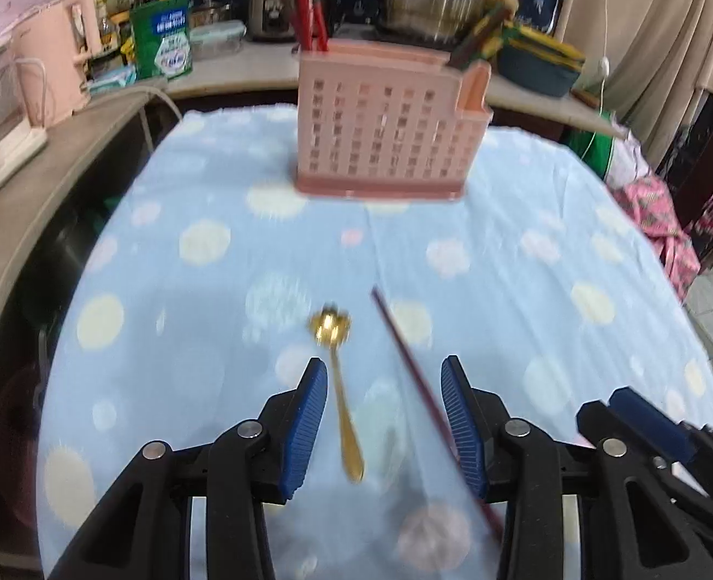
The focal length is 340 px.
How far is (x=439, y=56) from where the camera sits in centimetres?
26.6

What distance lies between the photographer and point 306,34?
20.5 centimetres

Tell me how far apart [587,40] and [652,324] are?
1.087m

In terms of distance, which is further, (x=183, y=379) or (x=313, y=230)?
(x=313, y=230)

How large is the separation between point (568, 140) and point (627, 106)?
21.48 inches

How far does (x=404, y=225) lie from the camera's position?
0.311m

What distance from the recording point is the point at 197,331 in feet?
0.744

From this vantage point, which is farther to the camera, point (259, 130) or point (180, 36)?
point (180, 36)

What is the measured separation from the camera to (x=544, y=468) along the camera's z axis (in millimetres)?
59

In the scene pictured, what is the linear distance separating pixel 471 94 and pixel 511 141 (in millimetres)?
222

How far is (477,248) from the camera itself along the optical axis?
0.303 metres

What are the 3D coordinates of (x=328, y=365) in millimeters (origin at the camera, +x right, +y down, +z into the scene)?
(-19, 51, 224)

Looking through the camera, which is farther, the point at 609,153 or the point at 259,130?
the point at 609,153

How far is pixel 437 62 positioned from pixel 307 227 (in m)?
0.210

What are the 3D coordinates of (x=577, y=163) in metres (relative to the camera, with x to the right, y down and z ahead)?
(0.386, -0.221, 0.467)

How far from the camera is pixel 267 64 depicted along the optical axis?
0.556 m

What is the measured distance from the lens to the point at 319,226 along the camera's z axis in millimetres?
300

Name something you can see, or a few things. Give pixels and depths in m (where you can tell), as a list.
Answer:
- gold spoon (339, 381): 0.218 m
- blue dotted tablecloth (518, 261): 0.297 m
- green canister (162, 42): 0.431 m
- pink slotted utensil caddy (388, 133): 0.278 m
- pink kettle (49, 64)
- dark red chopstick (417, 376): 0.223 m
